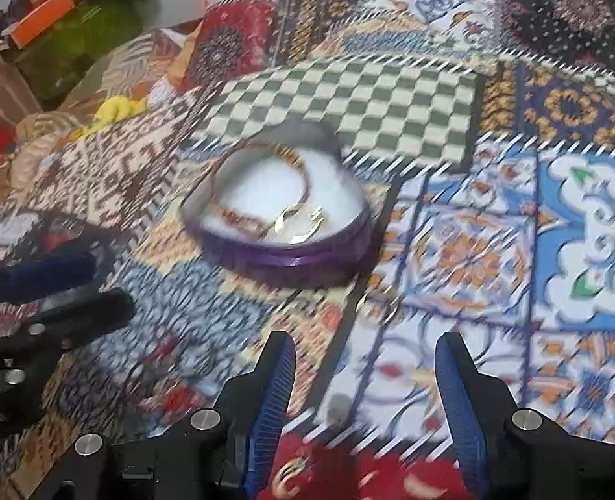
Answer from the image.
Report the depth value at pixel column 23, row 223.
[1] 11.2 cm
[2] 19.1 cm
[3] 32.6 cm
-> 3
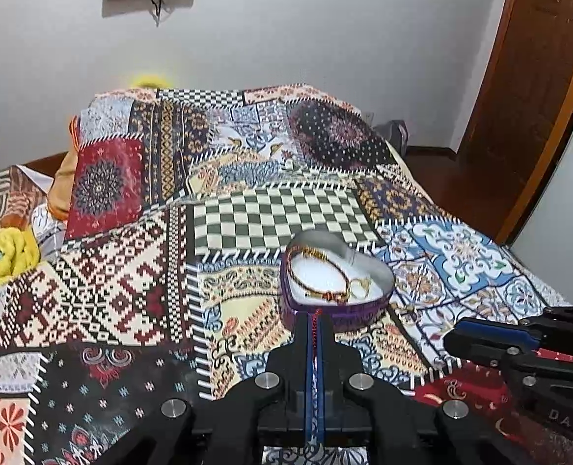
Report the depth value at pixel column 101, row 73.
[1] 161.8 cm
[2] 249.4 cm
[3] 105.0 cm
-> 3
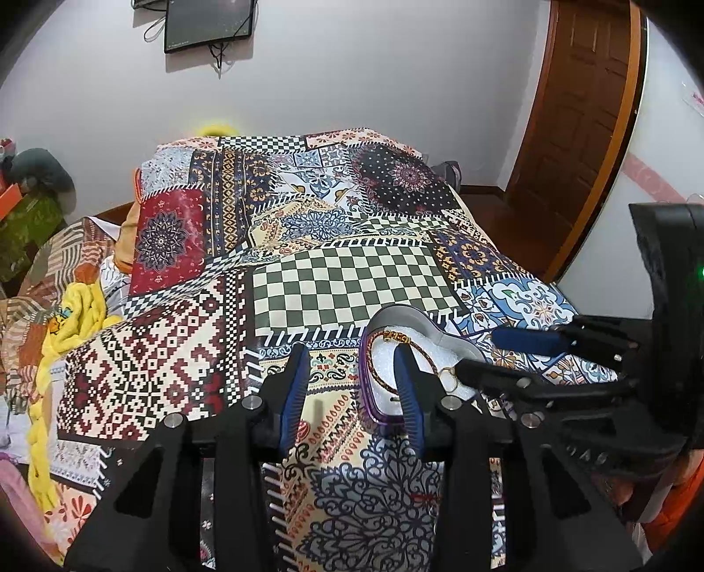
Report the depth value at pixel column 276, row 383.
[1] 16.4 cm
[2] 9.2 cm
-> 2
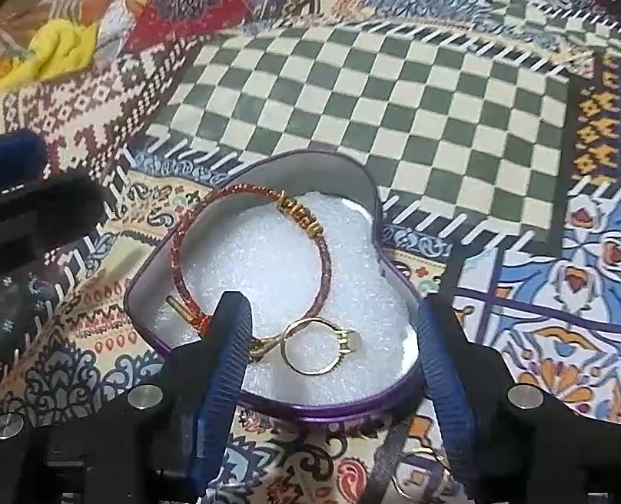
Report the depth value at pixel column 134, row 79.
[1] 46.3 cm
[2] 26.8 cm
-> 2
